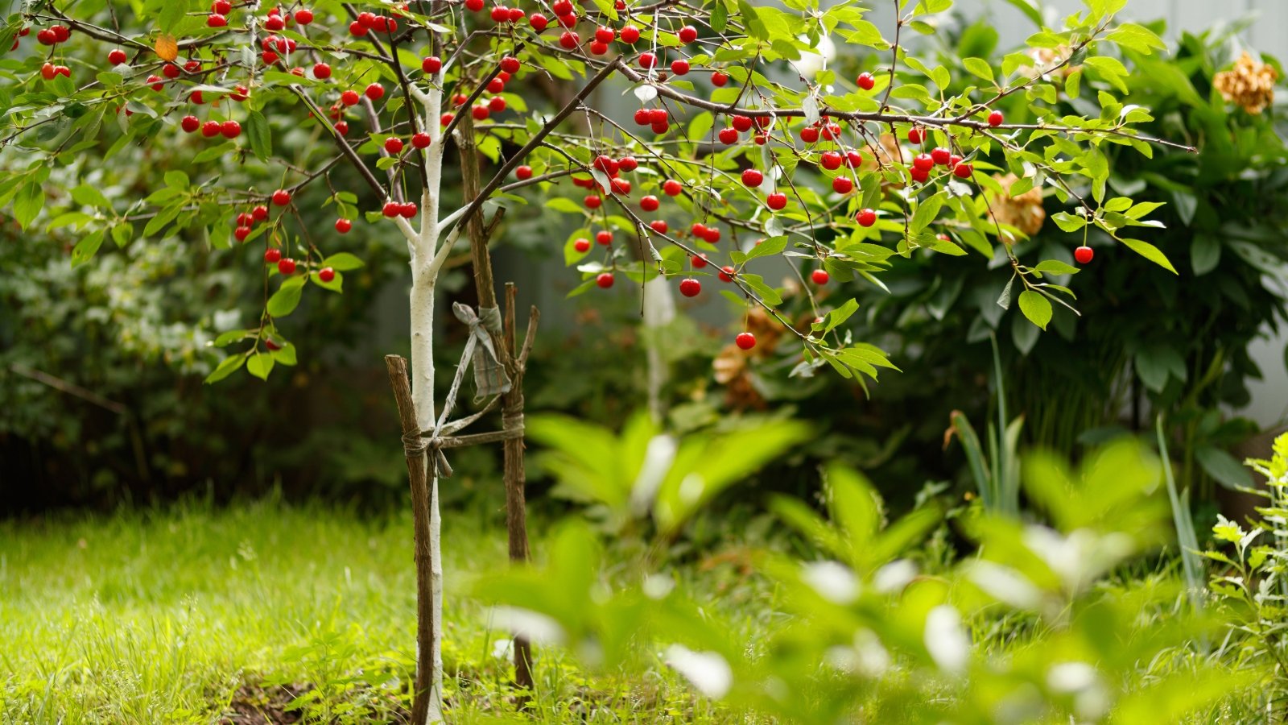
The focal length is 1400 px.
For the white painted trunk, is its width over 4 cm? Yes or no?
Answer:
No.
